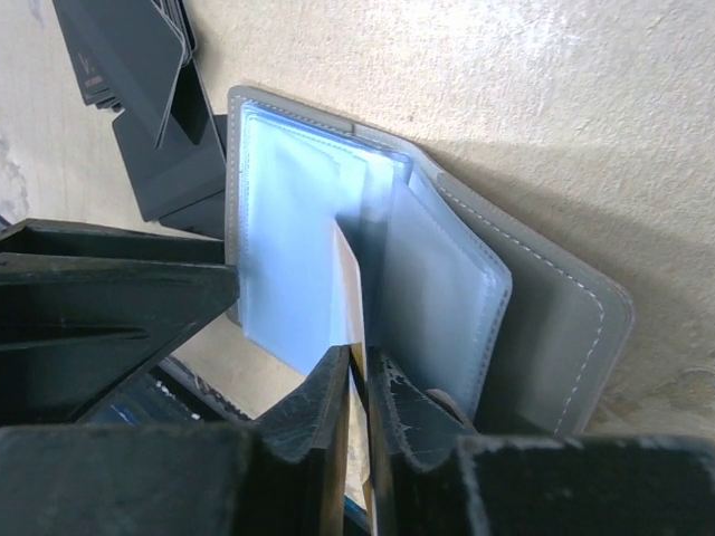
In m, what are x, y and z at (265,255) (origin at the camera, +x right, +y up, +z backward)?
(-0.035, 0.005, -0.185)

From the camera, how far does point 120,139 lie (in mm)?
249

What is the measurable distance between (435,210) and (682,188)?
0.182ft

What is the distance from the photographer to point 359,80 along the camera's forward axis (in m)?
0.15

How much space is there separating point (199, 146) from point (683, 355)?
188 millimetres

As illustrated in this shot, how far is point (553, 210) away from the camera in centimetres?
12.0

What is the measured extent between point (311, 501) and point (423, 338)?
88mm

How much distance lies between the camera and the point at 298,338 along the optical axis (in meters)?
0.19

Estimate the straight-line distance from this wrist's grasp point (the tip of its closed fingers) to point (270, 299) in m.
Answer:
0.06

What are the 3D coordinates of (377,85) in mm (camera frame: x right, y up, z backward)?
(6, 53, -143)

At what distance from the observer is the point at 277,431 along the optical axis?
78 millimetres

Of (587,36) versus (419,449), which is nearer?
(419,449)

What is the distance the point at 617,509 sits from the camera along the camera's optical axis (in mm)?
29

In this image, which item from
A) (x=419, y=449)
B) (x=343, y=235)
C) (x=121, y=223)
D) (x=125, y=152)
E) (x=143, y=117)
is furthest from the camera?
(x=121, y=223)

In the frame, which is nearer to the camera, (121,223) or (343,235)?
(343,235)

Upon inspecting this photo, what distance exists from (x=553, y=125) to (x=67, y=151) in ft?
0.97

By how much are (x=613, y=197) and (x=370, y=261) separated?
0.07 m

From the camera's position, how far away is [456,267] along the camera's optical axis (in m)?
0.12

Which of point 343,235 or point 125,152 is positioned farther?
point 125,152

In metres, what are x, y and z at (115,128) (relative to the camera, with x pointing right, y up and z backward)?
(-0.123, 0.071, -0.249)

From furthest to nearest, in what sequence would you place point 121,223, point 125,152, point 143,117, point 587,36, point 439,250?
point 121,223
point 125,152
point 143,117
point 439,250
point 587,36

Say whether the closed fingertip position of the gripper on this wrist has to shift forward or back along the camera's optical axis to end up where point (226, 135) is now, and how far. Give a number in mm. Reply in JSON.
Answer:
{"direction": "forward", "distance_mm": 46}

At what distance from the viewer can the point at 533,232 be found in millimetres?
123

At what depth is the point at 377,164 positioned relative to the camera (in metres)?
0.14

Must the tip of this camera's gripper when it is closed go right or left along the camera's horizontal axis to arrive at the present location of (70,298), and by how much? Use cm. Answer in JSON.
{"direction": "left", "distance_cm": 9.4}

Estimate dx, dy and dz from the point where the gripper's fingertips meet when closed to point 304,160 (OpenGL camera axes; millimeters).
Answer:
(-18, 63, -12)

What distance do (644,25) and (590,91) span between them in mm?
15
